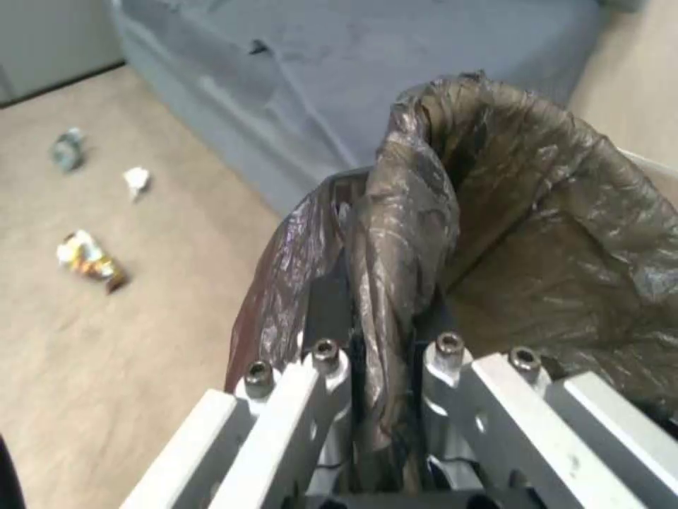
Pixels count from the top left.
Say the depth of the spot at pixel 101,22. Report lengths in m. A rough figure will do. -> 1.30 m
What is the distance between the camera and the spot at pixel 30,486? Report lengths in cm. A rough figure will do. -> 45 cm
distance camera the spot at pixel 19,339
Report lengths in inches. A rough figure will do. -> 23 in
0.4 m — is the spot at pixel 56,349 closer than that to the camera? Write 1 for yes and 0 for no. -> 0
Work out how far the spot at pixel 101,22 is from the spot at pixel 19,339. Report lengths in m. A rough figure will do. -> 1.10 m
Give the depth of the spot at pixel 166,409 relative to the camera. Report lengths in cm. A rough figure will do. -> 51 cm
